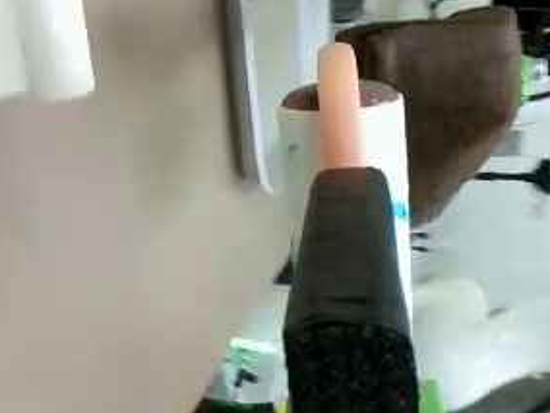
How much further from the lens than the point at <440, 299> is the point at <539, 175>? Measure in cm. No need to be exact.
=> 151 cm
Camera distance of the roller at <365, 128>? Measure in cm. No need to be exact.
=> 16 cm
need distance the roller at <365, 128> to the point at <30, 59>
Measure in cm. No need to be exact.
=> 17 cm
How much is the distance from the point at <440, 299> to the point at <175, 0>? Measure in cm. No need to be exact.
=> 65 cm
Estimate the distance between the camera and the point at <140, 256>. Measure in cm. No need to be exact.
=> 52 cm
